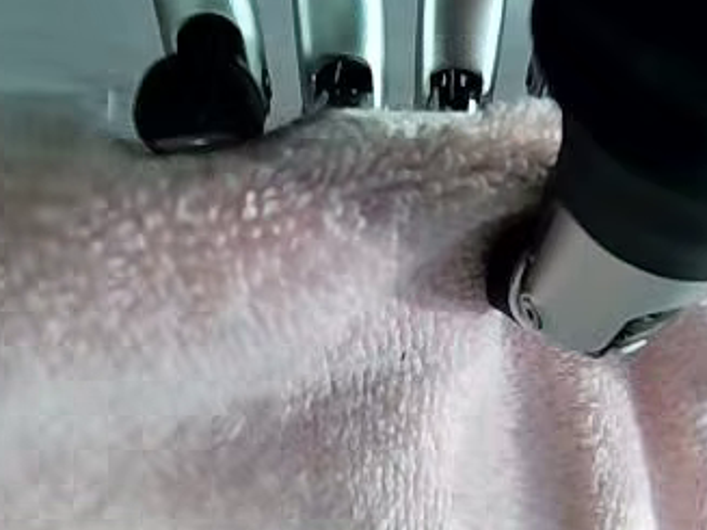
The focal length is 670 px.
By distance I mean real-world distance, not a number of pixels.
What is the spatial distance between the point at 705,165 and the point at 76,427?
0.447ft

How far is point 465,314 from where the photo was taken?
0.115m

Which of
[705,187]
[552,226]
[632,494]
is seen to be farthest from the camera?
[632,494]

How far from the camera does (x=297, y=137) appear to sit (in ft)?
0.418

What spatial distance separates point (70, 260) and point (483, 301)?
0.083 meters

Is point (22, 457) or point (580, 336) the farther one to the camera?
point (22, 457)

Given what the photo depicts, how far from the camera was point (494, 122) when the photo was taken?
0.115 meters

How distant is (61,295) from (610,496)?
0.370ft

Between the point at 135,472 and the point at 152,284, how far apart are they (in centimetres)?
4.6

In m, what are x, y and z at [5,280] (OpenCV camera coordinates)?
(-0.071, 0.003, 0.149)

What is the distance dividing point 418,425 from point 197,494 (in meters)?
0.057

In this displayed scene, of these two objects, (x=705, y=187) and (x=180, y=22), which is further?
(x=180, y=22)

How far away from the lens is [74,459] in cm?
15.8

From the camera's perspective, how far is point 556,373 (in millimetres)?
113

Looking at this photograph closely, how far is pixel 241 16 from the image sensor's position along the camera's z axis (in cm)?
12.9

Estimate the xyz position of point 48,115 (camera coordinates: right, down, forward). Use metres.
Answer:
(-0.067, -0.033, 0.159)

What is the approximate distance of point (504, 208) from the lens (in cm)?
10.9

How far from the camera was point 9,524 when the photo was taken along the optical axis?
17.5cm

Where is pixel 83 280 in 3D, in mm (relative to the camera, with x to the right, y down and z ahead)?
(-53, 3, 141)

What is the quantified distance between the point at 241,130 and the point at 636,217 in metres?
0.077

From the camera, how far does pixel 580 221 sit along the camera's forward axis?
0.081 m

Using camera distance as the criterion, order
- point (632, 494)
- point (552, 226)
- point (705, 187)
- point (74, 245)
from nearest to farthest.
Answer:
point (705, 187), point (552, 226), point (632, 494), point (74, 245)

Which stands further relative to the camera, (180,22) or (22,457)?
(22,457)
